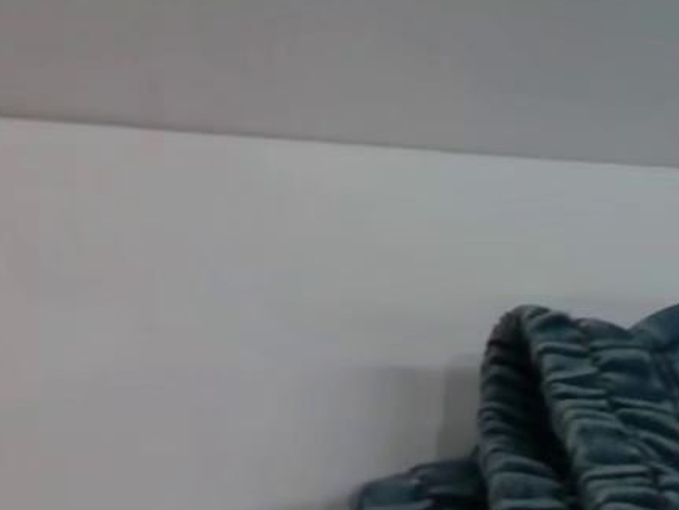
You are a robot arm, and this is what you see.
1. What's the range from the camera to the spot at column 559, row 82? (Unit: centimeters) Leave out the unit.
36
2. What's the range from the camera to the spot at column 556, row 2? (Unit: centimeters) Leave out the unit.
33
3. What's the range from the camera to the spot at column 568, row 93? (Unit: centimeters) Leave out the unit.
36
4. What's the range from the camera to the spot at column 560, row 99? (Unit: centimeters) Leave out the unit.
36
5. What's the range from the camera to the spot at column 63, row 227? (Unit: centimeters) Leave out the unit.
30
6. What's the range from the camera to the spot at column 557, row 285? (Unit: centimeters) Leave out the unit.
33
